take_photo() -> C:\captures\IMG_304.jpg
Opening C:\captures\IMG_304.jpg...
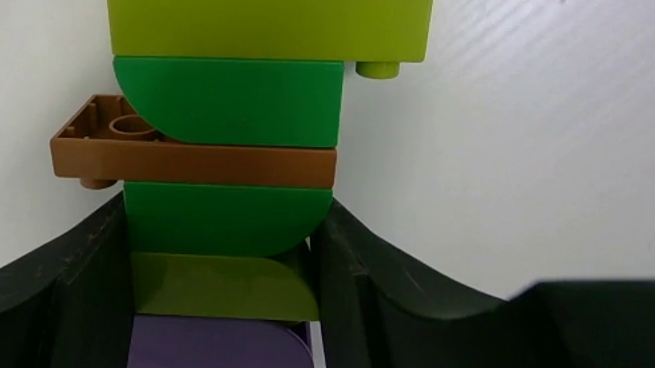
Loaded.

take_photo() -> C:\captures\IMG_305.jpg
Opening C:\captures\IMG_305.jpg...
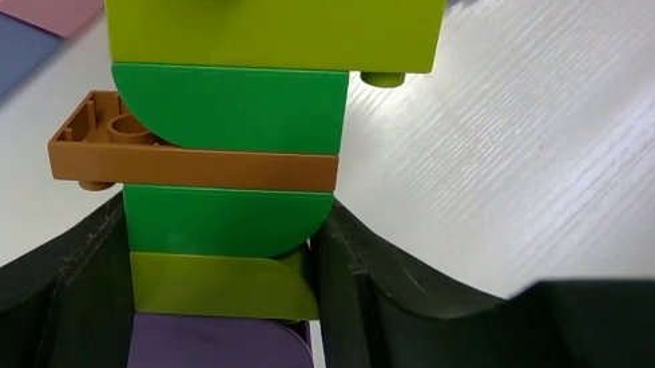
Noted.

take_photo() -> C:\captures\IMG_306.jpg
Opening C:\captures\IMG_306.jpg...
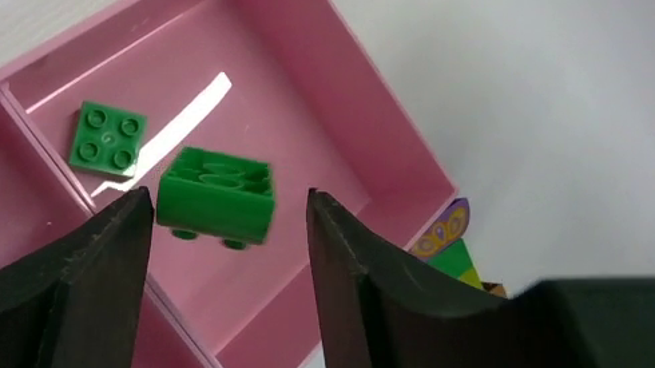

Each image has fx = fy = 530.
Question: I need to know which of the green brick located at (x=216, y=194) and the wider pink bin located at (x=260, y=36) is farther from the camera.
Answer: The wider pink bin.

